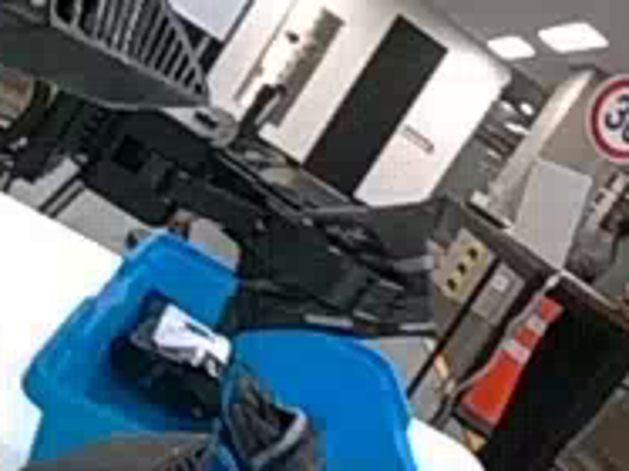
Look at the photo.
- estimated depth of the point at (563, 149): 587 cm.
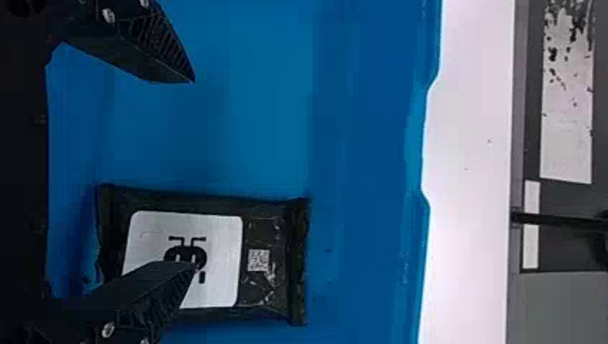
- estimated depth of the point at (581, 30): 166 cm.
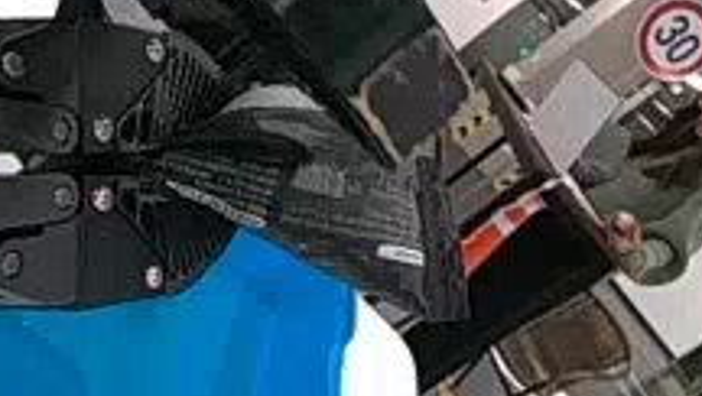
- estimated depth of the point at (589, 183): 208 cm.
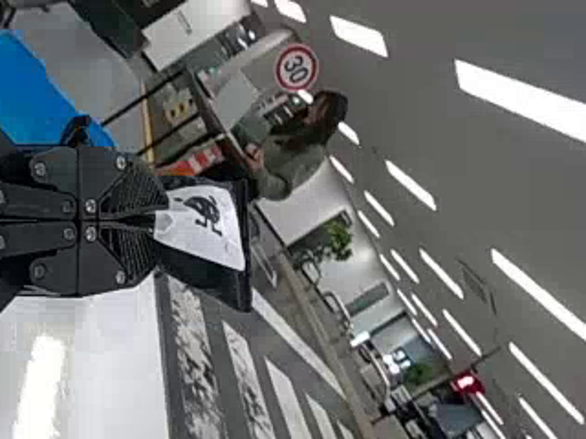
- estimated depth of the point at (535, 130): 272 cm.
